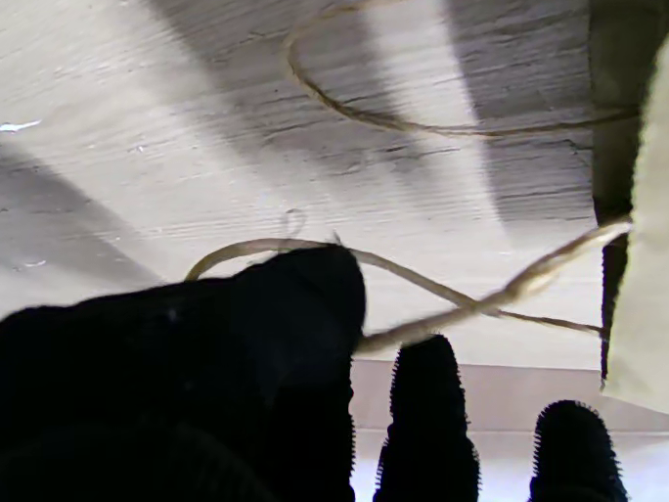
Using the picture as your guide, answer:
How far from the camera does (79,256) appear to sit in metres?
0.381

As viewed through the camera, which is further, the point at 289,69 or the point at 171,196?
the point at 171,196

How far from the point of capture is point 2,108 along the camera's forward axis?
23.1cm

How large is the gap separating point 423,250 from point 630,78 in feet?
0.455

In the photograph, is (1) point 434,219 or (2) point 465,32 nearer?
(2) point 465,32

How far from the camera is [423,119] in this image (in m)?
0.211

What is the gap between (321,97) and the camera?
205mm

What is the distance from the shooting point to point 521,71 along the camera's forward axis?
186 mm

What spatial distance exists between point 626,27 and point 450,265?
0.536 ft

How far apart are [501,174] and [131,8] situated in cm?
16.0

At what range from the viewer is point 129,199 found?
293 millimetres

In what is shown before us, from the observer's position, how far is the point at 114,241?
1.140 feet

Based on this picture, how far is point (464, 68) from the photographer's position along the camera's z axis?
0.615ft

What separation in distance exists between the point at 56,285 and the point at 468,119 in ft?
1.267

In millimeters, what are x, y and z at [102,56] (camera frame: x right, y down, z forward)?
(-92, -77, 196)

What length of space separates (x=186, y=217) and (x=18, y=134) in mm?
101

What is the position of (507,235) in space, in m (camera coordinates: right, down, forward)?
(0.080, -0.008, 0.277)

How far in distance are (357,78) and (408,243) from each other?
0.121 m

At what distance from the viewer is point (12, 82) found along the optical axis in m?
0.214

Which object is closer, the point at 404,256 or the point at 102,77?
the point at 102,77

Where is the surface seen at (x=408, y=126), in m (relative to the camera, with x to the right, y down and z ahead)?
(0.027, -0.049, 0.214)
